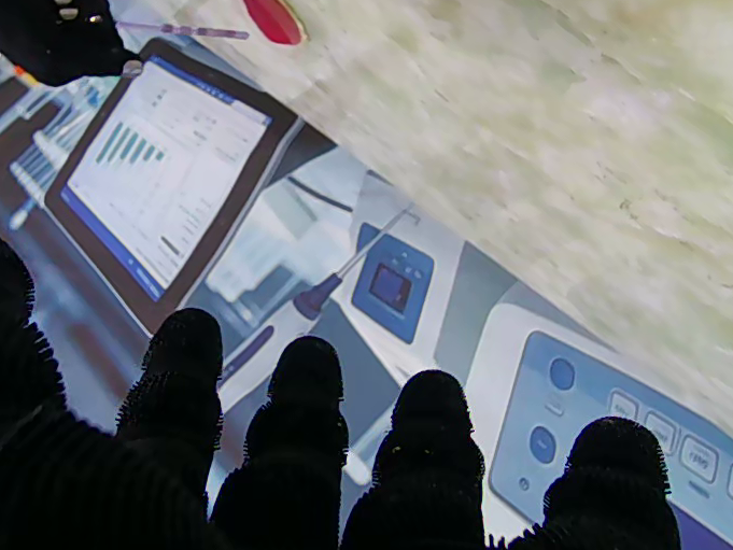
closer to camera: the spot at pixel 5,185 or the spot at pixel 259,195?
the spot at pixel 259,195
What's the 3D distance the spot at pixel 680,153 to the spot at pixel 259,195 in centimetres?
63.7 cm
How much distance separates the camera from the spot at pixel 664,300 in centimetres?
42.6 cm
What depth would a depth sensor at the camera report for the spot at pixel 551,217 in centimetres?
44.3 cm
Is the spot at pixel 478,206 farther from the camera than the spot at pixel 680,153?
yep
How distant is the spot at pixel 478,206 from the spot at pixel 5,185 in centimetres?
88.5 cm
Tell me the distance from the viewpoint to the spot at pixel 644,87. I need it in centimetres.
24.9 cm
